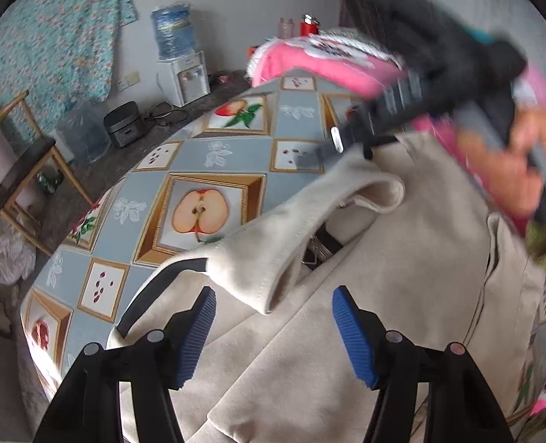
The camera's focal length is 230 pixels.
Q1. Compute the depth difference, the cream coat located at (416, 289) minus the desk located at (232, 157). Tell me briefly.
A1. Estimated -123 millimetres.

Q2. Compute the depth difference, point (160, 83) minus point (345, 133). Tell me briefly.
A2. Estimated 1171 millimetres.

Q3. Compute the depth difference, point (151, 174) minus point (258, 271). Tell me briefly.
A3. Estimated 125 millimetres.

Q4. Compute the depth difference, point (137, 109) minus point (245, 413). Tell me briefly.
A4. Estimated 912 millimetres.

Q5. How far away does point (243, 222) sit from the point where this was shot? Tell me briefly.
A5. Around 243 millimetres.

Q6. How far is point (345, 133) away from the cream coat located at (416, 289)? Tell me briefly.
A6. The distance is about 155 millimetres.

